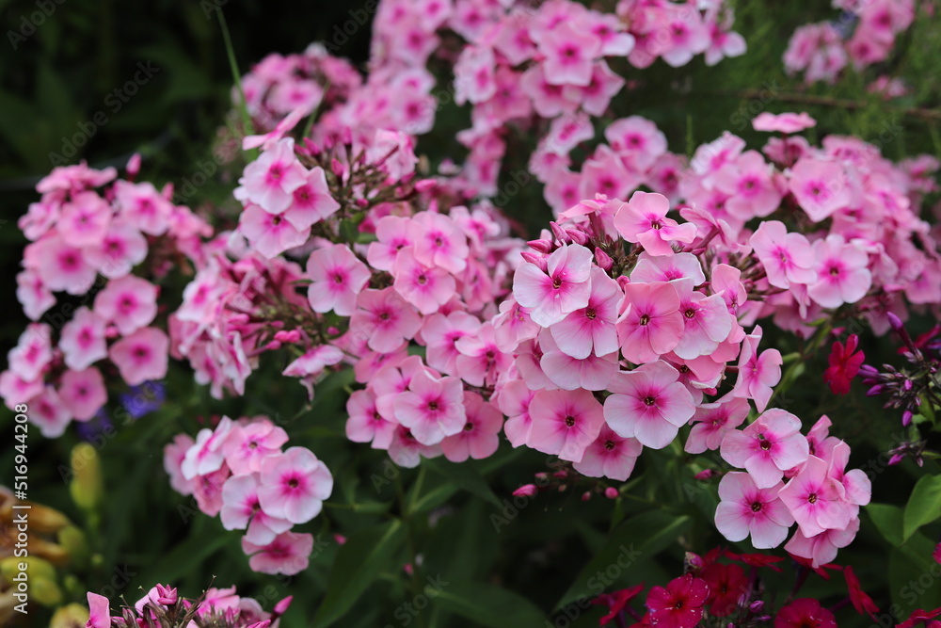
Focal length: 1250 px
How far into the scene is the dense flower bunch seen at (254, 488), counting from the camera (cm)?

42.0 centimetres

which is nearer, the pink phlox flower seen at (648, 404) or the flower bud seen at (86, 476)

the pink phlox flower

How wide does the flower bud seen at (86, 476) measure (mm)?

13 millimetres

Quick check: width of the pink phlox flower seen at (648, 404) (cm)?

2.7 centimetres

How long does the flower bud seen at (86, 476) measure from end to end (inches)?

1.3 inches

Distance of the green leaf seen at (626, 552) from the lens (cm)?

42.6 centimetres

